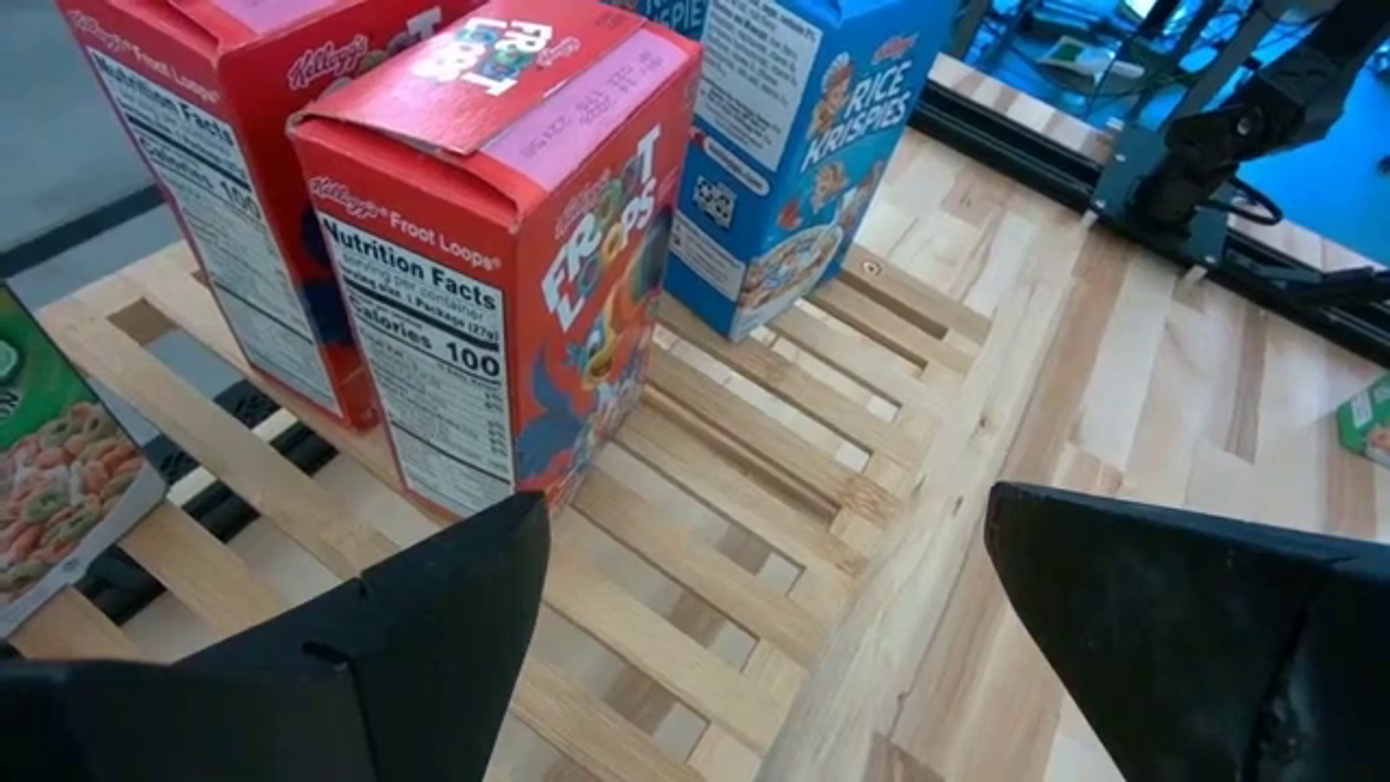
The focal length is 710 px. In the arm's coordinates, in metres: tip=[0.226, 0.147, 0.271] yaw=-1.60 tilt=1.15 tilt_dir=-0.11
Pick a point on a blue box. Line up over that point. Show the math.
Blue box: at (793, 135)
Going straight down, the gripper lands at: (670, 752)
Offset right in the picture ≈ 0.013 m
Offset up in the picture ≈ 0.121 m
Picture right, in the arm's axes = (cos(yaw), sin(yaw)) = (cos(-1.60), sin(-1.60)) = (-0.029, -1.000)
Picture up, in the arm's axes = (-sin(yaw), cos(yaw)) = (1.000, -0.029)
Move = offset right × picture right + offset up × picture up = 0.013 × (-0.029, -1.000) + 0.121 × (1.000, -0.029) = (0.121, -0.017) m
New position = tip + move = (0.226, 0.147) + (0.121, -0.017) = (0.347, 0.130) m
Length of the move = √(0.121² + (-0.017)²) = 0.122 m
Lined up before the move (within 0.02 m)? 0.122 ≥ 0.02, so no
